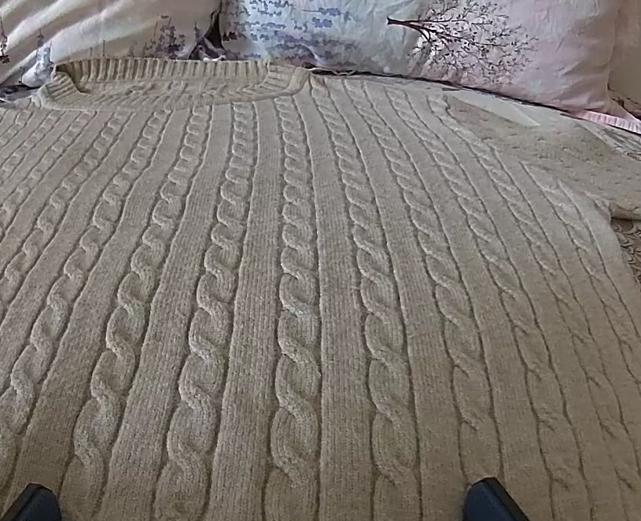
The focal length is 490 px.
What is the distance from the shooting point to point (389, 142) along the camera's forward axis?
0.920 ft

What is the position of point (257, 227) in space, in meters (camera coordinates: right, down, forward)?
(-0.024, -0.013, 0.189)

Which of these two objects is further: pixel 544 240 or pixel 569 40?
pixel 569 40

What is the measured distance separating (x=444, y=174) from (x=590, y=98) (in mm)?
316

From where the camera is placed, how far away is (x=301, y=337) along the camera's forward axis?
143 millimetres

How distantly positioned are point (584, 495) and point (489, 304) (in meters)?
0.07

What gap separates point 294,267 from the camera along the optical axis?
0.551ft

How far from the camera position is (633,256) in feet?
0.72

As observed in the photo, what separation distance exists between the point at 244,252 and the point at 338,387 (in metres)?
0.07

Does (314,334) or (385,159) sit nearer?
(314,334)

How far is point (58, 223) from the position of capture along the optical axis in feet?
0.62

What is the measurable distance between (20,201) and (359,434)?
0.20 meters

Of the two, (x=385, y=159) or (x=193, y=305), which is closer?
(x=193, y=305)

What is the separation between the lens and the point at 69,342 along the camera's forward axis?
132mm

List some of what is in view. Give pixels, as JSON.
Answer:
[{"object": "beige cable-knit sweater", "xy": [264, 309]}]

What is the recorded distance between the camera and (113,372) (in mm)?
125

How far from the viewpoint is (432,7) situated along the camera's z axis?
385 mm

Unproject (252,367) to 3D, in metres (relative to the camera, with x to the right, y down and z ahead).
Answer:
(-0.019, 0.030, 0.131)
